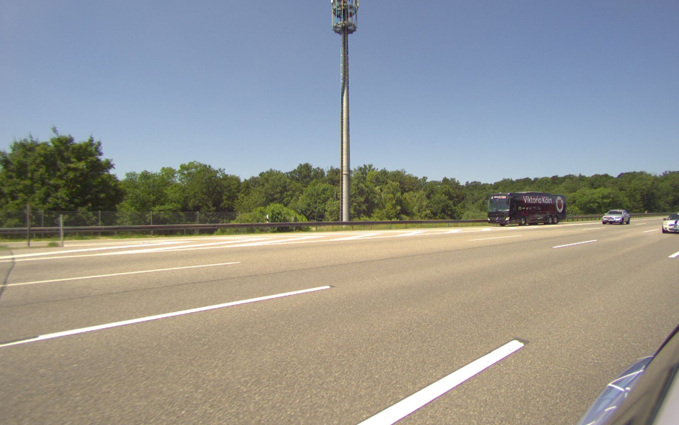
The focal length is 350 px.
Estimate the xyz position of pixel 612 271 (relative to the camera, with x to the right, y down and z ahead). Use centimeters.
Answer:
(660, 138, 867)

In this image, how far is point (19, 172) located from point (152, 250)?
57.6 ft

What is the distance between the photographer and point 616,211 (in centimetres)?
4213

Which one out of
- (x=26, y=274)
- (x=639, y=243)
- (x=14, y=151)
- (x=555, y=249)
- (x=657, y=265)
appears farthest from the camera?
(x=14, y=151)

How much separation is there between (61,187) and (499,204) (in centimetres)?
3823

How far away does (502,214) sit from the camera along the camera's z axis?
1438 inches

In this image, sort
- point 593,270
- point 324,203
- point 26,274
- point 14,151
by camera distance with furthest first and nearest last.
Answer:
point 324,203, point 14,151, point 593,270, point 26,274

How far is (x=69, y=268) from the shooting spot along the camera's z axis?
831 centimetres

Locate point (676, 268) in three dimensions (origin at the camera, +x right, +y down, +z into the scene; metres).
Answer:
(8.70, 1.38, 9.27)

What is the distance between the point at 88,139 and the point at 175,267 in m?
22.9

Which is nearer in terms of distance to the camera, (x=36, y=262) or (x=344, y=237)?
(x=36, y=262)

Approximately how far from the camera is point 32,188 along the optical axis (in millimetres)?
21757

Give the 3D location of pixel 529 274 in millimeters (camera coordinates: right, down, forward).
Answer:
(4361, 1362, 8185)

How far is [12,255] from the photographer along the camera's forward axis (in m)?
10.3

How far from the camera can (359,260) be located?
10165 mm

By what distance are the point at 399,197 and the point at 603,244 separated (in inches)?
2535

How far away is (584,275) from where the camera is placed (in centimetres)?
821

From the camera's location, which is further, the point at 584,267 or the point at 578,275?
the point at 584,267

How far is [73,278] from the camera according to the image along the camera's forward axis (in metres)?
7.20

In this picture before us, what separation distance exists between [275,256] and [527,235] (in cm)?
1622

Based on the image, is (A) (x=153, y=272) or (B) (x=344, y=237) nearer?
(A) (x=153, y=272)

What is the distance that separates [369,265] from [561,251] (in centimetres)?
789

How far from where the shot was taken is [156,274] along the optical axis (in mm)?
7703
